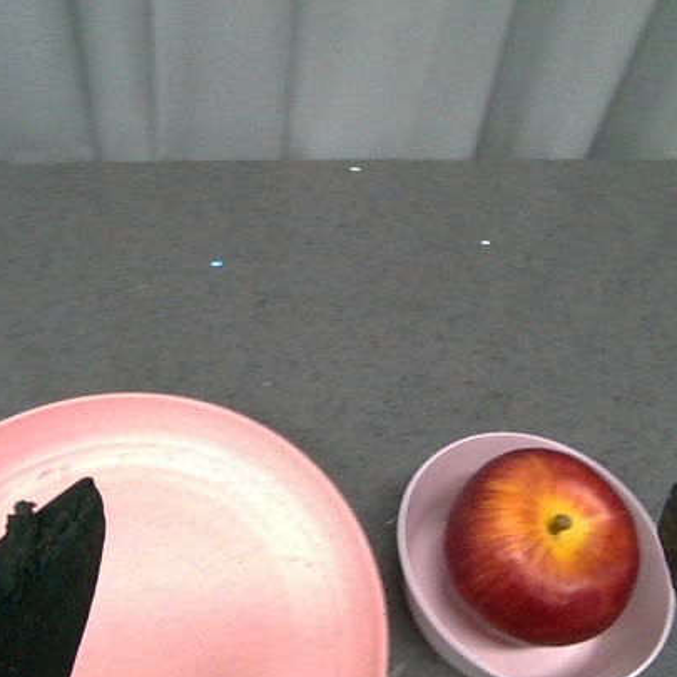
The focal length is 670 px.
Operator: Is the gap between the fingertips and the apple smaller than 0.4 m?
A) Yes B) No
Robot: A
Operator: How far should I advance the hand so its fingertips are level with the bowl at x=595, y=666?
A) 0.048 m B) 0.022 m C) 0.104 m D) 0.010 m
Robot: C
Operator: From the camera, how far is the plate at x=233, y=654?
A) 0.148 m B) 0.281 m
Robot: B
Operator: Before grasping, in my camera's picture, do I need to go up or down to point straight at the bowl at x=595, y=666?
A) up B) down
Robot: B
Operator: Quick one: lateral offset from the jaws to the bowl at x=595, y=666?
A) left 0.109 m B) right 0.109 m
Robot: B
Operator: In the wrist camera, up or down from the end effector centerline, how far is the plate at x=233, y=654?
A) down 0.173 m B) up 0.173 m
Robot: A
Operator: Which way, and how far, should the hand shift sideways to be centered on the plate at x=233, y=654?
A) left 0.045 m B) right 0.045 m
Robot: A
